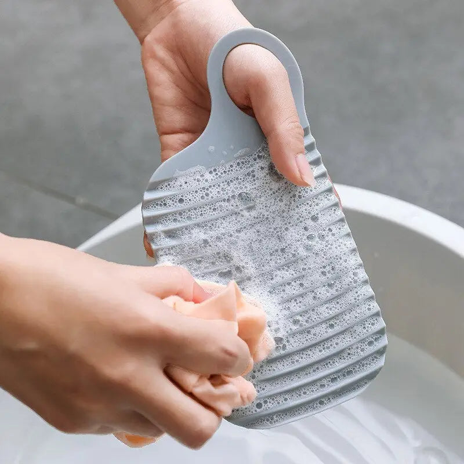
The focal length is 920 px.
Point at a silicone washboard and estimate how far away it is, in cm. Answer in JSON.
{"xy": [269, 251], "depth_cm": 50.5}
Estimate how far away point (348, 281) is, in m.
0.51
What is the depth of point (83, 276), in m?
0.41
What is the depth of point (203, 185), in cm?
50.3
